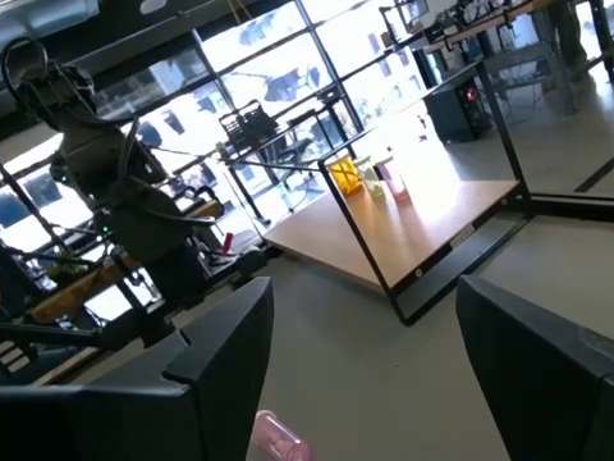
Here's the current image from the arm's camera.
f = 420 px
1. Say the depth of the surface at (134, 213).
1.3ft
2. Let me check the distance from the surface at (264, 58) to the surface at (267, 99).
1.0ft
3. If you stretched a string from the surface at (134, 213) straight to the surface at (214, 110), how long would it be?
10.1ft
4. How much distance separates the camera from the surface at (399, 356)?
1.2ft
